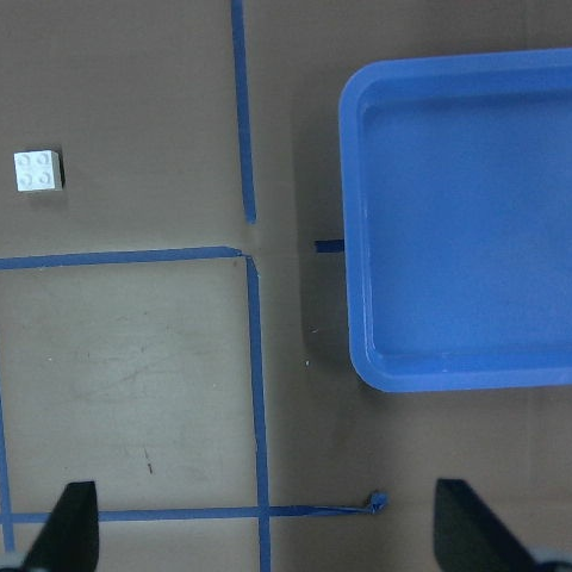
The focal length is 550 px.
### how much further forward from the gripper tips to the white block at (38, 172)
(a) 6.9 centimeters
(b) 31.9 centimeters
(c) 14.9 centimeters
b

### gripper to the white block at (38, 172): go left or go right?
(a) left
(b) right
a

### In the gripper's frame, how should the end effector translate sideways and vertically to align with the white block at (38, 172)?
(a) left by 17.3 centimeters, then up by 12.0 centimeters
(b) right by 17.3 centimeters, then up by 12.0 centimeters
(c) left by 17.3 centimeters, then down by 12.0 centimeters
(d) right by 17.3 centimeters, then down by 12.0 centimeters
a

